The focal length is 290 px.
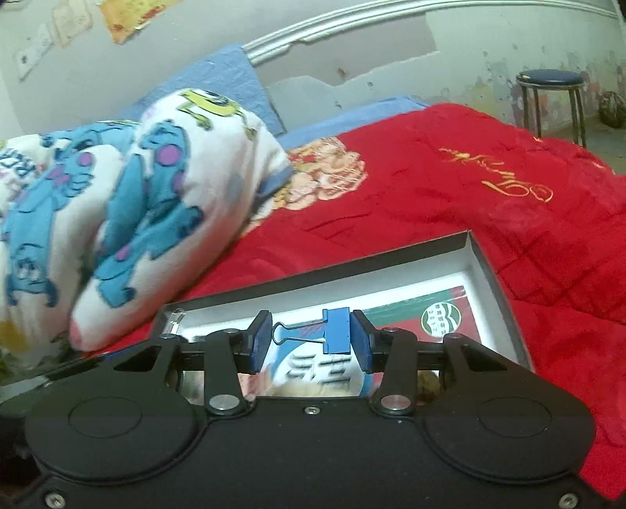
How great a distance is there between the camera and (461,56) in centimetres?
90.9

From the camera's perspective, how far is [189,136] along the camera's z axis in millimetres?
355

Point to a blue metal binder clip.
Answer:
(335, 331)

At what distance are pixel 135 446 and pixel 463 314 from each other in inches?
8.06

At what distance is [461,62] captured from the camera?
92.2cm

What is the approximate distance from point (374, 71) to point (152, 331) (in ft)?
3.563

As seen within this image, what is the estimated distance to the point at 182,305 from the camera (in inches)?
11.53

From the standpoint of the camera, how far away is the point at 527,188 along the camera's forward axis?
0.249 metres

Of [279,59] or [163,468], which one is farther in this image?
[279,59]

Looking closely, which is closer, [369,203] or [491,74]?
[369,203]

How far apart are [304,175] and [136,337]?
388mm

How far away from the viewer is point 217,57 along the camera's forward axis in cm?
85.4

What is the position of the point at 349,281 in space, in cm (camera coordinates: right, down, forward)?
(3.1, 2.9, 23.9)

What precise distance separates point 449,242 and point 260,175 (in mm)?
353

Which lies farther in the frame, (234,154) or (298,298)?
(234,154)

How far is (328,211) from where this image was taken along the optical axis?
37.9cm

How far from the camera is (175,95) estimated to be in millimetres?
415

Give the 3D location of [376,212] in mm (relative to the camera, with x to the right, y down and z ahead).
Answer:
(77, -40, 336)
